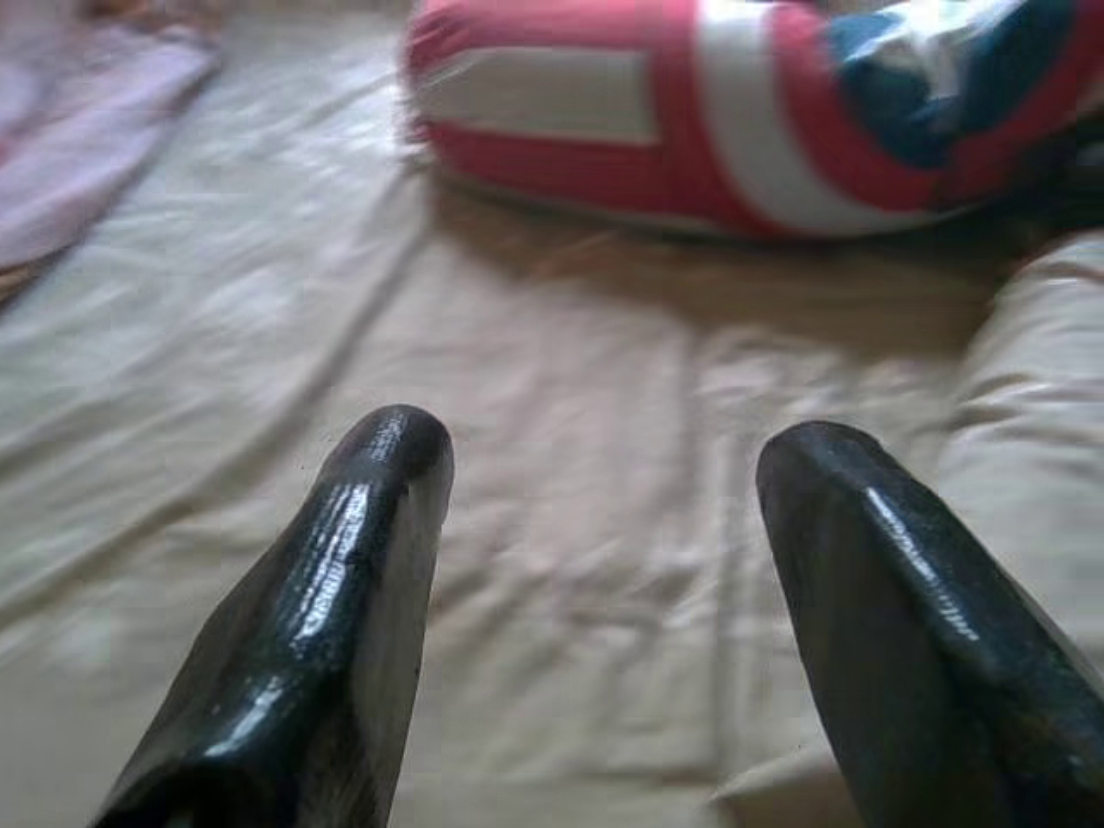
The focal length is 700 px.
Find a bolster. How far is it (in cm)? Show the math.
Pixel: (740, 104)
Endpoints: (416, 119), (1082, 119)
Size in the image = 1082 - 416 = 666 px
Actual size ≈ 58.6 cm
Depth = focal length · actual size / size in the image = 700 · 58.6 / 666 = 61.6 cm
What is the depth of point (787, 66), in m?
0.561
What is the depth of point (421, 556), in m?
0.083
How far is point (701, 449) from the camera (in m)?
0.487
